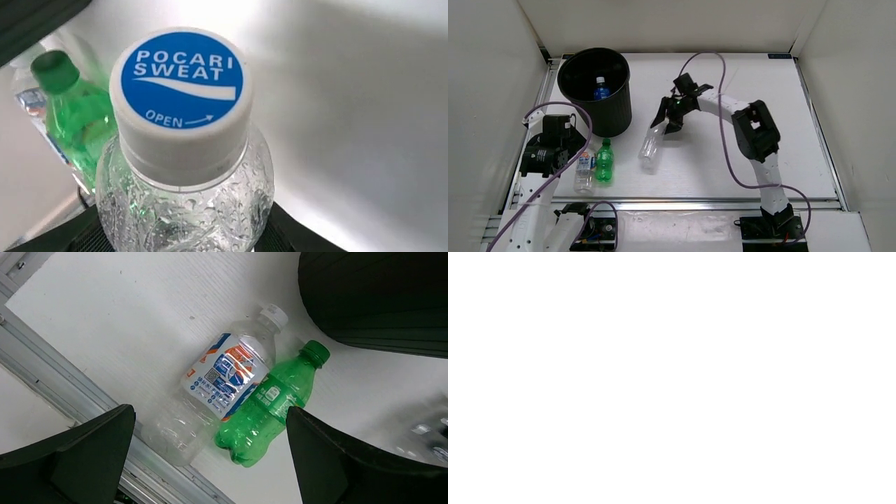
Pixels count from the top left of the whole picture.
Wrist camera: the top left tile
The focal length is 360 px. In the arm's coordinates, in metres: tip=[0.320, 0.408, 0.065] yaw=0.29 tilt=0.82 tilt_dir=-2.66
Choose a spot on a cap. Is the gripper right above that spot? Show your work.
Cap: pixel (180, 93)
Where the gripper would land: (270, 127)
Gap right in the image ≈ 0.011 m (as if seen from straight overhead; perspective puts the point's pixel left of the landing spot)
Gap up in the image ≈ 0.080 m
Image right, in the arm's axes = (cos(yaw), sin(yaw)) = (cos(0.29), sin(0.29)) = (0.958, 0.286)
Image up, in the arm's axes = (-sin(yaw), cos(yaw)) = (-0.286, 0.958)
Move = gap right × image right + gap up × image up = 0.011 × (0.958, 0.286) + 0.080 × (-0.286, 0.958) = (-0.012, 0.080) m
Goal = tip + move = (0.320, 0.408) + (-0.012, 0.080) = (0.308, 0.488) m
Distance to move = √((-0.012)² + 0.080²) = 0.081 m
Lined up (within 0.02 m)? 0.081 ≥ 0.02, so no
